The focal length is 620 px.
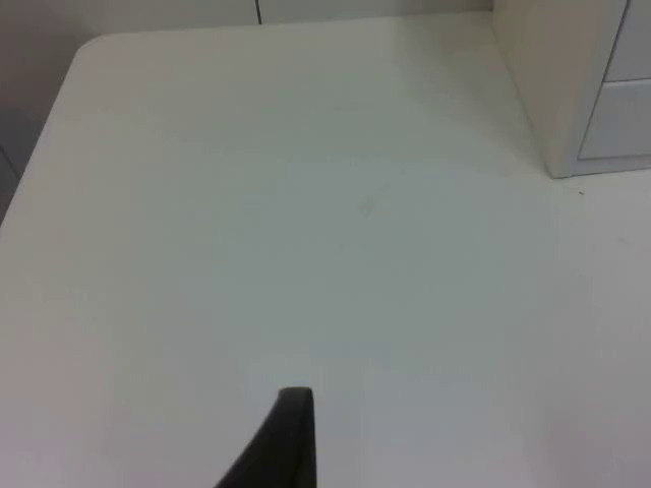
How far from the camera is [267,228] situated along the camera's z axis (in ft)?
1.736

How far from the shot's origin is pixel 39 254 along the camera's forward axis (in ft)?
1.708

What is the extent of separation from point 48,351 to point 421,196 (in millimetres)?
321

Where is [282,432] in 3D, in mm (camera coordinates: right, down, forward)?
(-7, 28, 98)

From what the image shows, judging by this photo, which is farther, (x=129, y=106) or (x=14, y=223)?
(x=129, y=106)

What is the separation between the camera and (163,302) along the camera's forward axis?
48.2cm

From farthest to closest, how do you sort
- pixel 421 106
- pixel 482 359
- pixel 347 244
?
pixel 421 106 → pixel 347 244 → pixel 482 359

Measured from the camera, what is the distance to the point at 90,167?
1.938ft

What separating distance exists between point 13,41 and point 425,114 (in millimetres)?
503

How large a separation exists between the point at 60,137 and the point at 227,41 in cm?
22.2

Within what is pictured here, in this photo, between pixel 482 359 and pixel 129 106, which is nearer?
pixel 482 359

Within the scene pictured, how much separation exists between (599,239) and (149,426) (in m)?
0.369

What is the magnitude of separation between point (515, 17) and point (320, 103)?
209mm

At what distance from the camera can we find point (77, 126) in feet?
2.072

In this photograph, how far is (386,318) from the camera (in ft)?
1.518

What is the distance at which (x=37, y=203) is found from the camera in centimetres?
56.0

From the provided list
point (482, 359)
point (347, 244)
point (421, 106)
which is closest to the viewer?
point (482, 359)

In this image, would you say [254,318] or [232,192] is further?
[232,192]

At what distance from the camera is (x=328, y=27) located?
2.406 ft

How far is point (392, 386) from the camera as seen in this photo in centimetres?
42.6

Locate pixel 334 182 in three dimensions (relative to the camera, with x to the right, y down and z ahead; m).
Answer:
(0.004, -0.066, 0.561)

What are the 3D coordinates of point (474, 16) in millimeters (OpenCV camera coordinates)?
(169, -278, 732)

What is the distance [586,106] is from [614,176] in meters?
0.088
